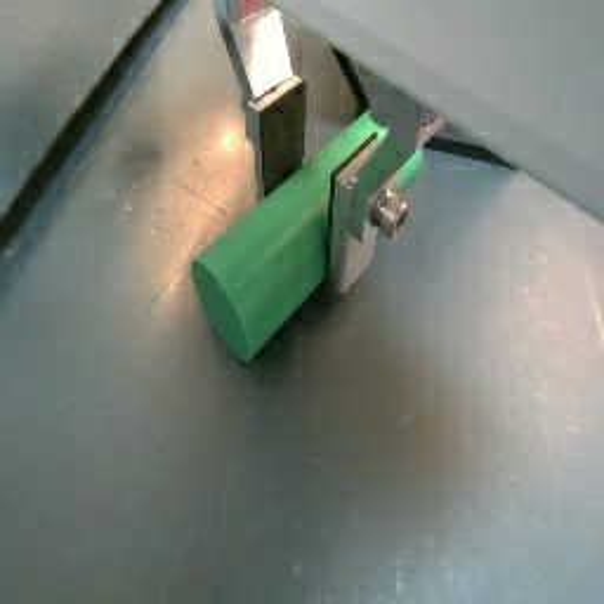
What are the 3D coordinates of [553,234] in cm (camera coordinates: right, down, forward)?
(12.1, -2.4, 17.1)

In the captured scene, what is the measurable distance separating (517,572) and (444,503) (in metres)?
0.024

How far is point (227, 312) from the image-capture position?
0.440 ft

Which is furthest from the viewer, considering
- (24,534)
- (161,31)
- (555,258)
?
(161,31)

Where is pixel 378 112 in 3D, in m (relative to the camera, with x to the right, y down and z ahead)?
(0.024, -0.041, 0.105)

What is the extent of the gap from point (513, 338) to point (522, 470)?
0.132 feet

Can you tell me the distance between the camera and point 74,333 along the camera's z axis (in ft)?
0.460

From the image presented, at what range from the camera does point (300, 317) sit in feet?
0.481

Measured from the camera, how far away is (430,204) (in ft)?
0.582

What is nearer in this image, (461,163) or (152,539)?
(152,539)

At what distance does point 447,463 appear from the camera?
0.404 feet

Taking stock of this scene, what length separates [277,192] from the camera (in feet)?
0.487

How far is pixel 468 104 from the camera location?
6.4 centimetres

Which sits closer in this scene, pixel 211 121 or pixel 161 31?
pixel 211 121

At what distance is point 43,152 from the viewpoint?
0.169 m

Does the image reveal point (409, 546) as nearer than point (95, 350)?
Yes

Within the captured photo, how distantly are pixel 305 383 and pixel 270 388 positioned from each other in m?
0.013

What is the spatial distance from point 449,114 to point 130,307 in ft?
0.412

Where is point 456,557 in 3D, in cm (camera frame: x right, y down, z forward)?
(4.9, 5.8, 11.1)

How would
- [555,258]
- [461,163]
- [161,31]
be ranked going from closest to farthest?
[555,258], [461,163], [161,31]

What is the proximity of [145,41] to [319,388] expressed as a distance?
0.671ft

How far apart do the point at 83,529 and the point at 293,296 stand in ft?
0.295

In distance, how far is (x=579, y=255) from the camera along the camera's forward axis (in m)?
0.166
